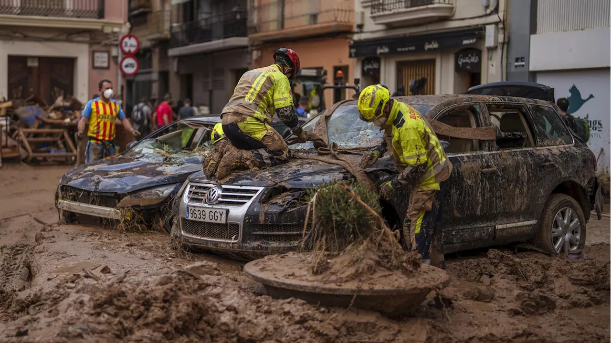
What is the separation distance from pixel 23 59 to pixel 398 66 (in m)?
13.3

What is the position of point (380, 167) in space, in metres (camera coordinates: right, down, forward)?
(0.63, -0.03, 6.70)

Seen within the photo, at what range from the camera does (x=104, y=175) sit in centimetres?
906

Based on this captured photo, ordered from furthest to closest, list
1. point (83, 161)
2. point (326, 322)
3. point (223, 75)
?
point (223, 75) → point (83, 161) → point (326, 322)

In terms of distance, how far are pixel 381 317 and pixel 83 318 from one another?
1.78 metres

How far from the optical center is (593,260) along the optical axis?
23.8 ft

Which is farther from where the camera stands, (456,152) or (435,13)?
(435,13)

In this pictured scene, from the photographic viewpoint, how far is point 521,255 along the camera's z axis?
771 centimetres

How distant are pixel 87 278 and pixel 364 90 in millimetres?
2510

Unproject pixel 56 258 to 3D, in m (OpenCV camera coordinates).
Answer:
(-2.21, 0.77, 7.13)

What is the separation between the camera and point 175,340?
4.54 m

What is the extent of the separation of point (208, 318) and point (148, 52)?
123ft

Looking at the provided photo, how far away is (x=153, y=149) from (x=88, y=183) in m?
1.52

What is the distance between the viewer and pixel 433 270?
17.6 ft

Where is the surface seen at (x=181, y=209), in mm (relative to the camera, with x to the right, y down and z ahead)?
(-1092, 337, 7082)

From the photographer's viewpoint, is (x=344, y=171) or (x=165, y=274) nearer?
(x=165, y=274)

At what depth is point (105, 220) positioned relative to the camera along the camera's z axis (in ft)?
29.0

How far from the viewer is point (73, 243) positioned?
7926 mm

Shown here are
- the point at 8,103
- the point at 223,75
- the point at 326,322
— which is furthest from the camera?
the point at 223,75

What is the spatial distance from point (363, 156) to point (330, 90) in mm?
19214

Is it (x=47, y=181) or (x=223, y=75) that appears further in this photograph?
(x=223, y=75)

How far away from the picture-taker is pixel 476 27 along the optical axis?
19859 mm

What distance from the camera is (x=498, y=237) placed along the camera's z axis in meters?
7.35
